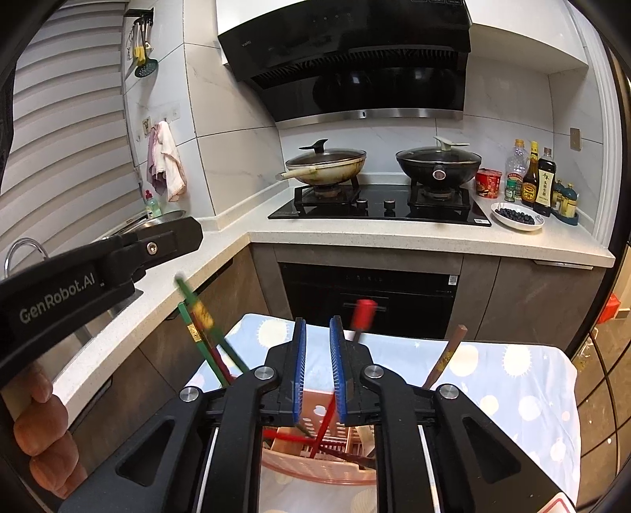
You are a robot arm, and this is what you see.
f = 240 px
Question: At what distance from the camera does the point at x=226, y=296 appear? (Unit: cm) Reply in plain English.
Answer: The depth of the point at x=226, y=296 is 74.0 cm.

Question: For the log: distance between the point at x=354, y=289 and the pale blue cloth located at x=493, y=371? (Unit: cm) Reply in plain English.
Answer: In the real scene, the point at x=354, y=289 and the pale blue cloth located at x=493, y=371 are separated by 53.2 cm, point to point.

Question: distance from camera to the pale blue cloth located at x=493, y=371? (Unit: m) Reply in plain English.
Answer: The camera sees the pale blue cloth located at x=493, y=371 at a depth of 0.293 m.

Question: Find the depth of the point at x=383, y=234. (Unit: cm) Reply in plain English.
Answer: The point at x=383, y=234 is at a depth of 64.0 cm.

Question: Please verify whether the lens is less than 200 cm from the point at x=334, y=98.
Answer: yes

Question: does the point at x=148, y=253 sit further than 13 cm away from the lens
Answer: no

